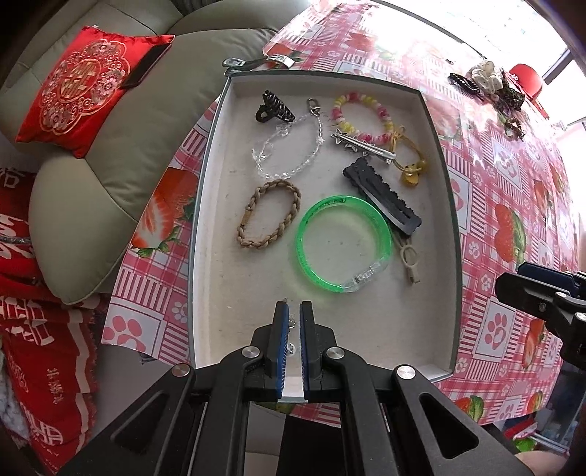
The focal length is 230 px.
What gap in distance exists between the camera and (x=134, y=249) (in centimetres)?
15.5

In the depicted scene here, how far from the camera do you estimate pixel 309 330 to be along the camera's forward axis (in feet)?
0.31

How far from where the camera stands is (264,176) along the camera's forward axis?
0.19 meters

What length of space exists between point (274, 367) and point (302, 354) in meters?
0.01

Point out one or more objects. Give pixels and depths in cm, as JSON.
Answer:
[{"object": "tray", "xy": [204, 204], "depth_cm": 16.5}]

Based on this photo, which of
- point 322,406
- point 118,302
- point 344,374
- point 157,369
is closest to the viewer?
point 344,374

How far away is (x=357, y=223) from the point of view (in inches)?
7.27

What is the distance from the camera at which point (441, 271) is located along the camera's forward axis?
17.3cm

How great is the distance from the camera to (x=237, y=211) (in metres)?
0.18

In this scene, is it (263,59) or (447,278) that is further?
(263,59)

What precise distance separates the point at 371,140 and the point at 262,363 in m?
0.21

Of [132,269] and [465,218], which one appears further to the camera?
[465,218]

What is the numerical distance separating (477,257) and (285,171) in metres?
0.22

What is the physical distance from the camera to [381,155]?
0.19m

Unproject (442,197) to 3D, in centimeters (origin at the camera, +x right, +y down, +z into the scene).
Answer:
(13.6, -4.8, 17.3)

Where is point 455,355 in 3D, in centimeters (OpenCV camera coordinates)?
(13.6, 9.0, 14.0)

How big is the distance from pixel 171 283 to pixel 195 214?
0.231 feet

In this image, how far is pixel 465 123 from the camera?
21.6 centimetres
